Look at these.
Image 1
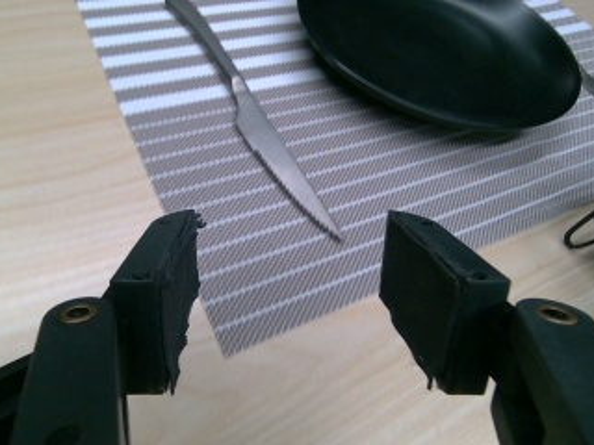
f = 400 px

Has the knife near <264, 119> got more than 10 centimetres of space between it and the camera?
Yes.
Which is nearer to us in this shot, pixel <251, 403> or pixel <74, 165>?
Pixel <251, 403> is closer.
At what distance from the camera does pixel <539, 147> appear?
The camera is 29.4 centimetres from pixel <539, 147>.
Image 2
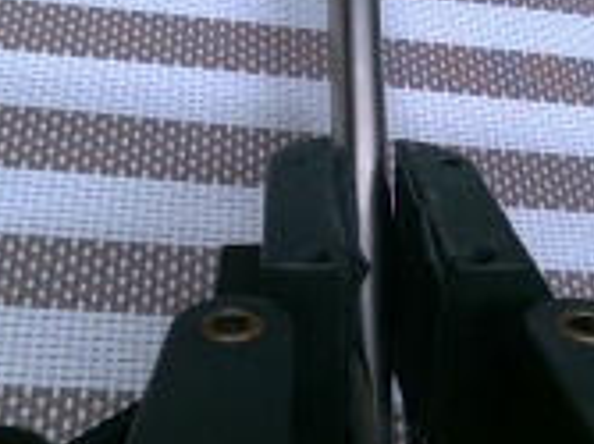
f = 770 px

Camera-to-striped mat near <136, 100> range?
13.0 centimetres from the camera.
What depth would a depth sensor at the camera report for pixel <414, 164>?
Somewhere near 9.7 centimetres.
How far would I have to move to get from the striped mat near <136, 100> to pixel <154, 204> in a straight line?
Just about 2.0 centimetres.
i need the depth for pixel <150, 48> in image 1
It's about 26.6 centimetres away.
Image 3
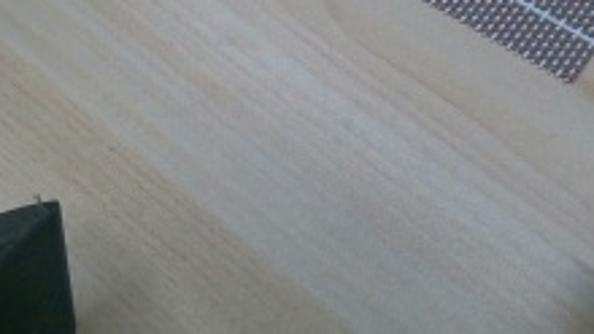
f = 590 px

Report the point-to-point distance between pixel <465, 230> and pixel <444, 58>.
It comes to 3.8 centimetres.
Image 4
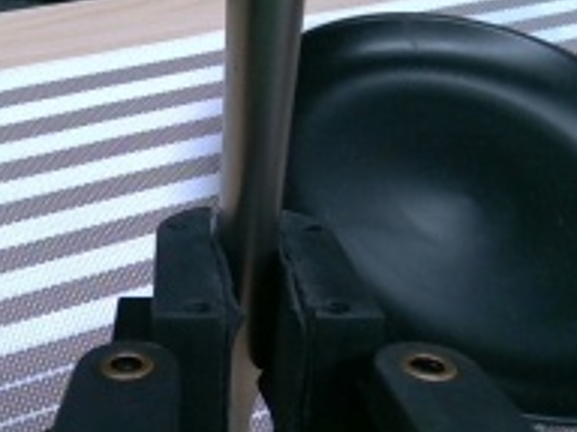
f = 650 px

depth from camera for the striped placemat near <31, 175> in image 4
It's about 26.6 centimetres away.
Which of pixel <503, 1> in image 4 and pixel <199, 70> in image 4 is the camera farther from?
I'd go with pixel <503, 1> in image 4.
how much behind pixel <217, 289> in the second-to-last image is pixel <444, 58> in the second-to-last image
Pixel <444, 58> in the second-to-last image sits 2.1 centimetres further back.
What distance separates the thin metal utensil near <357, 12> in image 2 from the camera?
I'd estimate 10.8 centimetres.
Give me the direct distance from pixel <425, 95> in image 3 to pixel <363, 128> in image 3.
Around 1.5 centimetres, point to point.
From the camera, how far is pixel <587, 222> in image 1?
Roughly 26.2 centimetres from the viewpoint.
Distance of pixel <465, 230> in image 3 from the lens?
Somewhere near 10.4 centimetres.
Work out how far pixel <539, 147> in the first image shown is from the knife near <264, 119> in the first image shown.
19.2 centimetres or so.
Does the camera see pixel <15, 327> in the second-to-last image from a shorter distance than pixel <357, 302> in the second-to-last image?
Yes.
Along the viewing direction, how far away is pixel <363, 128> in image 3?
It's 11.4 centimetres away.
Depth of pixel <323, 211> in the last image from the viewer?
Pixel <323, 211> in the last image sits about 27.4 centimetres away.
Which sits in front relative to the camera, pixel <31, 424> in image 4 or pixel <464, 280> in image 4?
Pixel <31, 424> in image 4, I think.
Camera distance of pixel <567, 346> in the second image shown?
Close to 7.0 centimetres.
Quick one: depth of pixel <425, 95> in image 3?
I'd say 11.7 centimetres.
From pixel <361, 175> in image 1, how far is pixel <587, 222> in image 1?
About 14.3 centimetres, straight-line.
